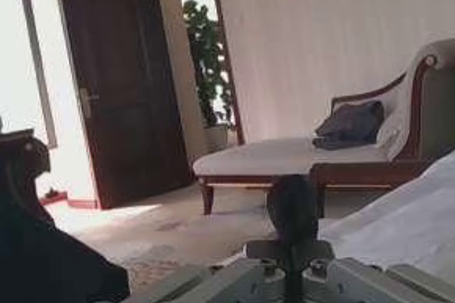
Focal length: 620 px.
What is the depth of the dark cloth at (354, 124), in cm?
366.5
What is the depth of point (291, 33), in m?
4.426
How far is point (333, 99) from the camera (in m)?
4.202
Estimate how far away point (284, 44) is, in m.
4.487
